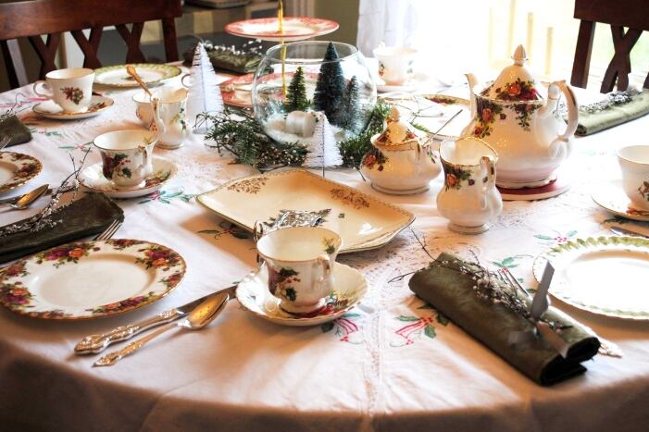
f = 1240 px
- How far apart are the white teapot seen at (523, 125) and the silver spoon seen at (187, 323) in real space, point to point?
- Close to 1.8 feet.
- Which one is farther, camera-wise: the white teapot seen at (523, 125) or the saucer seen at (328, 313)?
- The white teapot, by depth.
- how long is the thing, the saucer seen at (328, 313)
- My estimate is 0.5 feet.
- How far does the saucer seen at (328, 313) sit from the green cloth napkin seen at (501, 323)?
- Roughly 0.6 feet.
